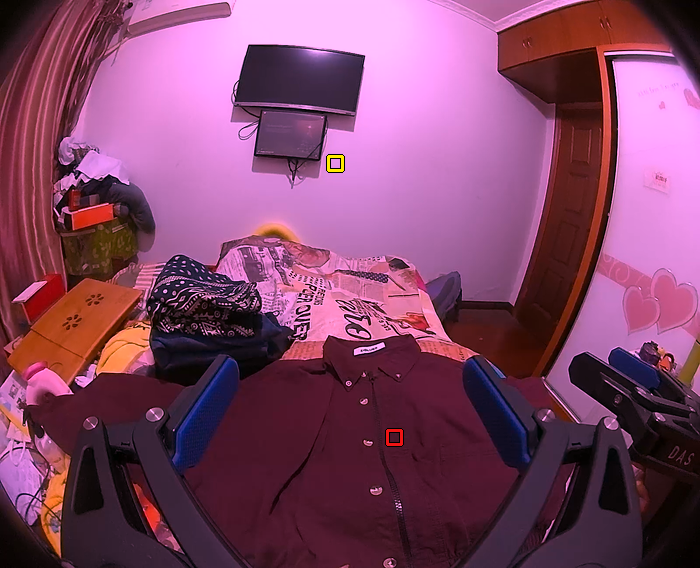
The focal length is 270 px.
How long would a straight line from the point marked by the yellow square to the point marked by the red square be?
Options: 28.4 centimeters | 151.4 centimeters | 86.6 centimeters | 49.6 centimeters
151.4 centimeters
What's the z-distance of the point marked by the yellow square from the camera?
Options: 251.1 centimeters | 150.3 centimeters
150.3 centimeters
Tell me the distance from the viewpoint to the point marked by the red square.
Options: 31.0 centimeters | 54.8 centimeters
31.0 centimeters
